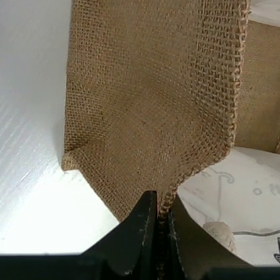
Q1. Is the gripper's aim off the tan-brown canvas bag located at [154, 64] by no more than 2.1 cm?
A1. No

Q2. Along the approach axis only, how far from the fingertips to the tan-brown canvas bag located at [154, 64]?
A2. I'd say 4 cm.

